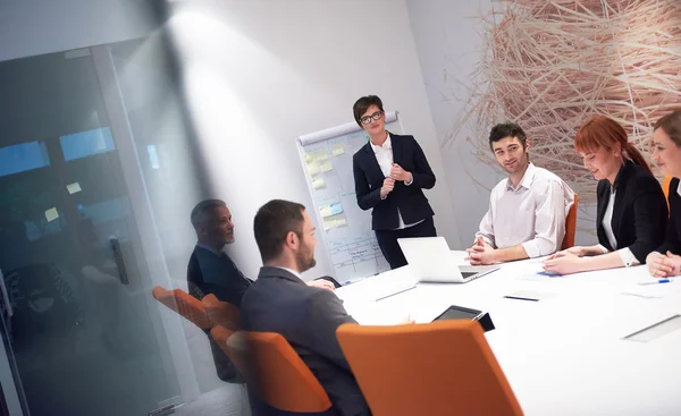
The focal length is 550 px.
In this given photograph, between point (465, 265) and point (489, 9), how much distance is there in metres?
2.37

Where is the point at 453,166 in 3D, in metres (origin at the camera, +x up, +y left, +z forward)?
(0.37, -1.00, 4.91)

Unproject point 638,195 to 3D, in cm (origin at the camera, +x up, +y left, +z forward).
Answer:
(5, -112, 209)

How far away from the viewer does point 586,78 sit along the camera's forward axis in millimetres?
3383

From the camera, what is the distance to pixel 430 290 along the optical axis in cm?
219

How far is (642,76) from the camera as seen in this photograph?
3113 mm

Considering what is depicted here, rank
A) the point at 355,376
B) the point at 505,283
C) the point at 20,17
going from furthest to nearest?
the point at 505,283, the point at 355,376, the point at 20,17

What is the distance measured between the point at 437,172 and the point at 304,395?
4.04m

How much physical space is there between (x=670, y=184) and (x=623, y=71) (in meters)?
1.37

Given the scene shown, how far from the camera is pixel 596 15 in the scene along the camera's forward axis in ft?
10.7

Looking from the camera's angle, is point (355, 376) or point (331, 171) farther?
point (331, 171)

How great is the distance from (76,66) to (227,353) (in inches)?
16.9

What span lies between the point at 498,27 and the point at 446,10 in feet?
2.27

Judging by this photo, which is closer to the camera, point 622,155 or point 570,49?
point 622,155

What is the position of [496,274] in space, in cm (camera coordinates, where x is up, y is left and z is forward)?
(-27, -63, 225)

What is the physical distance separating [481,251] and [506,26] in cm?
209

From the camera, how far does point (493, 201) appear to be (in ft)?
9.87

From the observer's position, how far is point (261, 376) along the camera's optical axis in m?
0.85

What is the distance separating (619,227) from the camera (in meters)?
2.20

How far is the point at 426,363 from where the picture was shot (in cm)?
97

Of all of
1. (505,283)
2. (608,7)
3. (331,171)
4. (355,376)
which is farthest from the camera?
(331,171)

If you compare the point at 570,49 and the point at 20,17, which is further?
the point at 570,49

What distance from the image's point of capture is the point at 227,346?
2.61 ft
